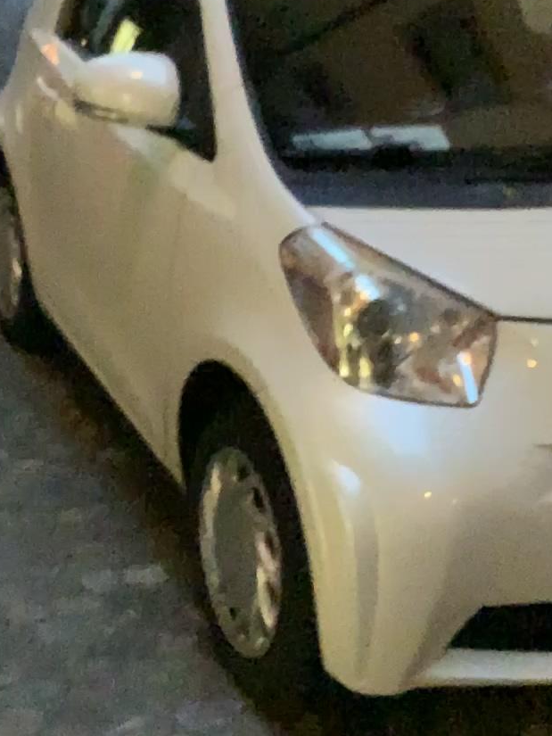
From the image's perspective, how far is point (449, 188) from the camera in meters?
2.84

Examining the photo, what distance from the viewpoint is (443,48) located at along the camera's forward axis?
4364 mm

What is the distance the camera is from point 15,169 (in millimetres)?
4139

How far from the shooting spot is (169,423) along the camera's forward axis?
3.21 meters

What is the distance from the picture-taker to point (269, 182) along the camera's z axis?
2.74 meters

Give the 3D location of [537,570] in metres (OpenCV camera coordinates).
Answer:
(0.45, 0.35, 2.54)

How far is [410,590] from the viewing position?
2.46 meters

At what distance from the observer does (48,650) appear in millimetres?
2951

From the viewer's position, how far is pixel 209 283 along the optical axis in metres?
2.83

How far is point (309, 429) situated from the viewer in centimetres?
248
